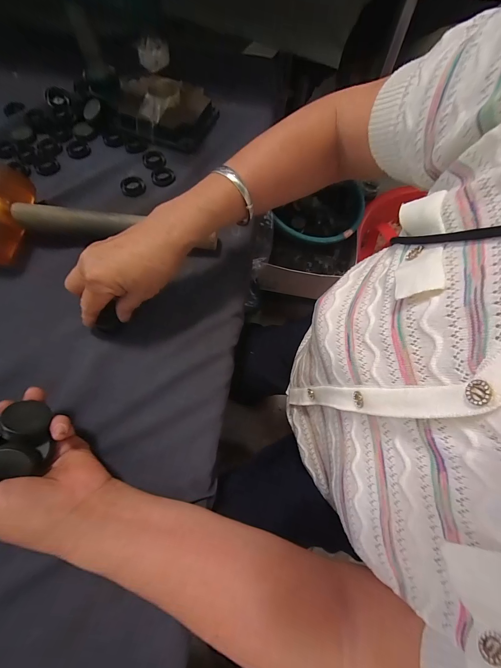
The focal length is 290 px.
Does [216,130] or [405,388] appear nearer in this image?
[405,388]

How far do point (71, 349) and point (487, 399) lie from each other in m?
0.358

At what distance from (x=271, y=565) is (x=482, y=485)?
0.162 metres

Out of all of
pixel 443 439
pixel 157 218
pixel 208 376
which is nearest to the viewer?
pixel 443 439

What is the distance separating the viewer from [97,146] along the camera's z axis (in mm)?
449

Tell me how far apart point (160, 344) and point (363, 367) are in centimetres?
20.9

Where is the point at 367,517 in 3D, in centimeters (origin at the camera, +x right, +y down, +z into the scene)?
(8.4, 13.2, 20.9)

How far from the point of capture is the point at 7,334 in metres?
0.326

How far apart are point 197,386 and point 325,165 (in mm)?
264

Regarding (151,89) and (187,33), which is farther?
(187,33)

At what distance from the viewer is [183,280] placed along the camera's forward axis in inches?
13.92

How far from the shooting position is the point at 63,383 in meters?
0.301

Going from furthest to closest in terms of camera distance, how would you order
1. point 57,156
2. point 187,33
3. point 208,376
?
point 187,33 → point 57,156 → point 208,376

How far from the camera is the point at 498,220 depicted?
15.0 centimetres

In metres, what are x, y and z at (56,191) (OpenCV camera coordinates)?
(-0.270, -0.199, 0.405)

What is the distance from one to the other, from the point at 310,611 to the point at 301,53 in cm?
87.3

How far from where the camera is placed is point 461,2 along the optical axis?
782mm

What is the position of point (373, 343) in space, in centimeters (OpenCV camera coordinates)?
(8.7, 0.7, 20.4)

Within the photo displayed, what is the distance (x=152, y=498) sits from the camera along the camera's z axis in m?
0.244

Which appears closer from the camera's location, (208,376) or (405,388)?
(405,388)

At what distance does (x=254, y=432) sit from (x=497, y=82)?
725 mm

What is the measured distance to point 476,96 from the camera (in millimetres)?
171

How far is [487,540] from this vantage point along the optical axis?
0.450 feet
